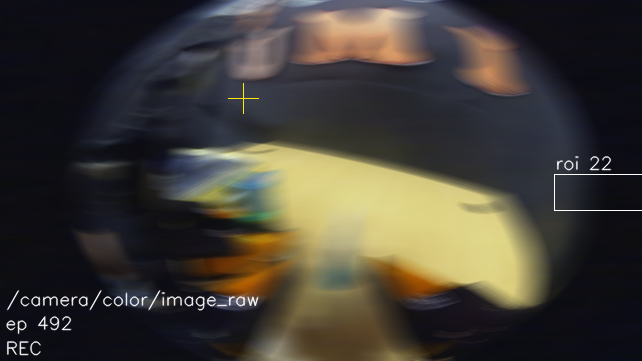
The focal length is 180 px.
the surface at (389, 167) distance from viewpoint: 540 mm.
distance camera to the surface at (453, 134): 367 mm.
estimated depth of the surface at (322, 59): 431 mm.
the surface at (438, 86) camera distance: 315 mm.
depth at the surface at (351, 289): 176 mm.
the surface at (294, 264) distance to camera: 214 mm.
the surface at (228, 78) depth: 659 mm.
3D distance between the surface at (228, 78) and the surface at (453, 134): 1041 mm.
